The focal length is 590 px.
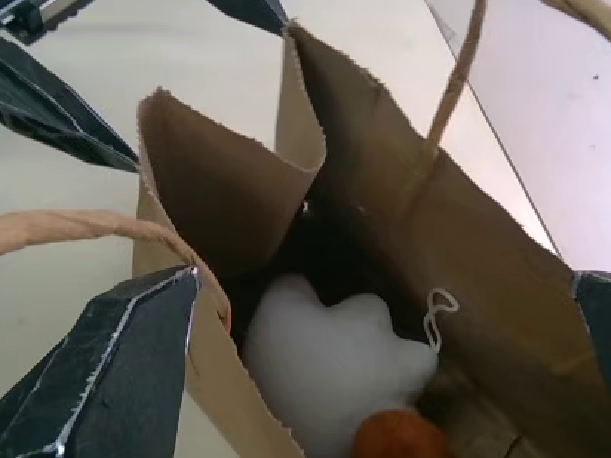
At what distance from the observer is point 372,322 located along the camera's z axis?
0.769 feet

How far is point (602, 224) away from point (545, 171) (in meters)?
0.047

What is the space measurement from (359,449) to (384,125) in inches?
4.48

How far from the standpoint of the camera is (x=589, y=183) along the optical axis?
360mm

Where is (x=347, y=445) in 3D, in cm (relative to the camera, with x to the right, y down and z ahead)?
(1.6, 8.0, 21.6)

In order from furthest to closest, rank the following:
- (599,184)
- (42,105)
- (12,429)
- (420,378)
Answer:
1. (599,184)
2. (420,378)
3. (42,105)
4. (12,429)

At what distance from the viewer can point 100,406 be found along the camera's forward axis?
6.5cm

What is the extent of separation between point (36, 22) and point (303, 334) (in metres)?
0.140

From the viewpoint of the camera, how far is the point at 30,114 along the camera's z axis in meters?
0.166

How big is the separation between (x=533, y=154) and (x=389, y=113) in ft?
0.710

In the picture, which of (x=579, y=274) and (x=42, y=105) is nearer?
(x=579, y=274)

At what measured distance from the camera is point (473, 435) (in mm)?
242

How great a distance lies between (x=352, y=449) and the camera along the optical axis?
213 millimetres

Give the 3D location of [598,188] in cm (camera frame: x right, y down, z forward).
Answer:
(18.6, -2.5, 35.9)

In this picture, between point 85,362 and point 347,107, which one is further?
point 347,107

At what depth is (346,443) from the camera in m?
0.217

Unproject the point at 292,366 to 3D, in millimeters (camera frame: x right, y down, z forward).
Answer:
(-4, 52, 224)

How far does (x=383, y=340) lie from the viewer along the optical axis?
232 mm

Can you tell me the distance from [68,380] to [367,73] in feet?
0.447

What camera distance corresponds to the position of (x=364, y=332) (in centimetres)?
23.1

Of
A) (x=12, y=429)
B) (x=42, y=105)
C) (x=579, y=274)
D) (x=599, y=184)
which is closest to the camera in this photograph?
(x=12, y=429)

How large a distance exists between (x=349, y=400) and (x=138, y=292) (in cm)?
15.3
